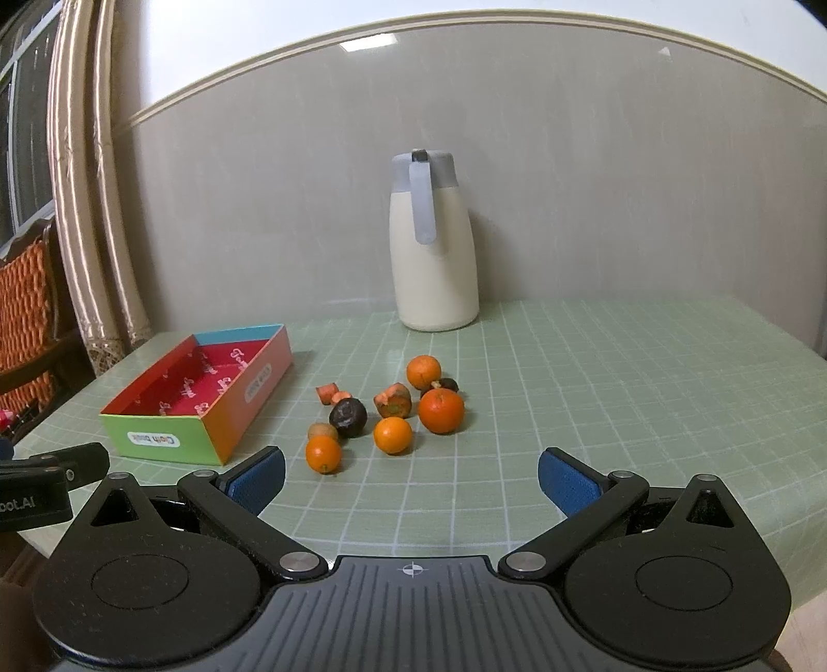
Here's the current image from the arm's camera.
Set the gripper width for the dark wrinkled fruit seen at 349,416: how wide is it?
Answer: about 3.4 centimetres
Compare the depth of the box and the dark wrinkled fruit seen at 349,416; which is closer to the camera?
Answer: the dark wrinkled fruit
